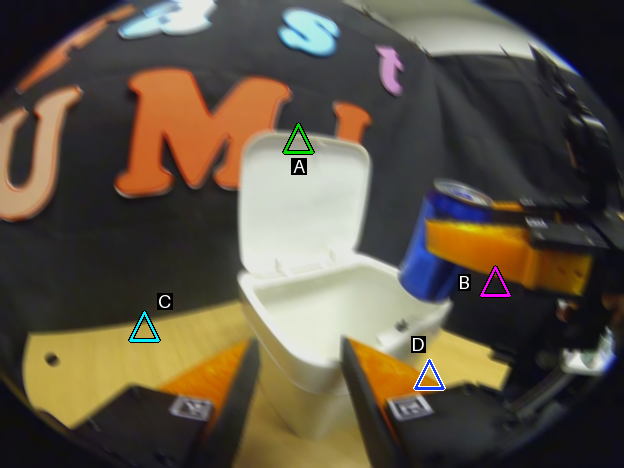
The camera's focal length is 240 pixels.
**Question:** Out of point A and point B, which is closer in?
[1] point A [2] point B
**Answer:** 1

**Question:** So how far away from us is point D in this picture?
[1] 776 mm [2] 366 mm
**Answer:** 2

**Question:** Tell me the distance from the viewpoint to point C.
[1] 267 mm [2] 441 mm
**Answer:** 2

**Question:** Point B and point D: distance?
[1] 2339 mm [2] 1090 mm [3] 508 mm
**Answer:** 3

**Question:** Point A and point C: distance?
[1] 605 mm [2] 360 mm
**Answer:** 1

